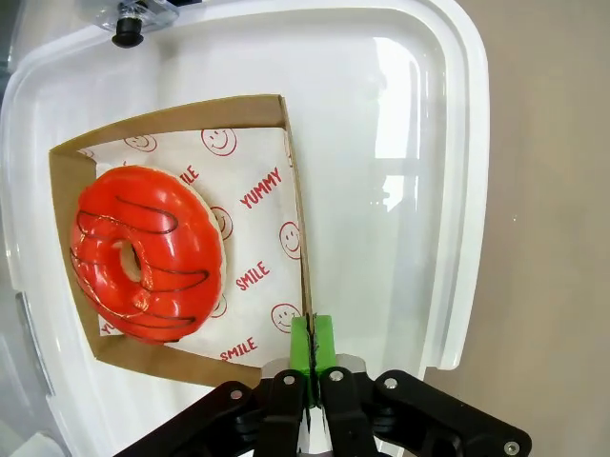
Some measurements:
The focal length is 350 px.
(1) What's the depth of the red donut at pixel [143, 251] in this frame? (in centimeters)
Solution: 13.8 centimeters
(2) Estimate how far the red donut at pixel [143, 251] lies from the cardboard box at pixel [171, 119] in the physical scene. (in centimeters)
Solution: 6.1 centimeters
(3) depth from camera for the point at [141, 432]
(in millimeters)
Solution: 226 millimeters
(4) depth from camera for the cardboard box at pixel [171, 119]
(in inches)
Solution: 5.7 inches
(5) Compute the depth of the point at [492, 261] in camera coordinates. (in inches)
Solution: 6.3 inches
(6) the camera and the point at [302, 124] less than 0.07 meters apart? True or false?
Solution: false
